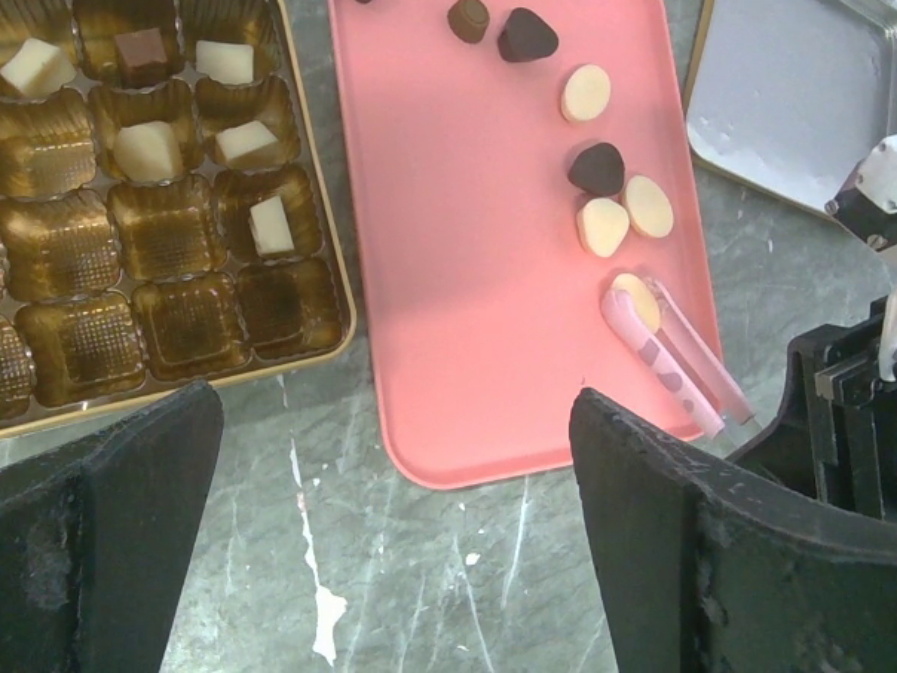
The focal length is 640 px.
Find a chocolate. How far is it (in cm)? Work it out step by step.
Position in the image: (527, 37)
Opposite edges: (527, 9), (527, 61)
Size in the image = 61 - 9 = 52 px
Real size ≈ 3.0 cm
Depth = focal length * real size / size in the image = 640 * 3.0 / 52 = 36.9 cm
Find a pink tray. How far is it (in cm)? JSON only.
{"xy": [492, 337], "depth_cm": 36.5}
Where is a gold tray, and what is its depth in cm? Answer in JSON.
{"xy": [42, 233], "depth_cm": 28.7}
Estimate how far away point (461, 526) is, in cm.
35.0
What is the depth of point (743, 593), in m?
0.07
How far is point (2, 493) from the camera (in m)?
0.08
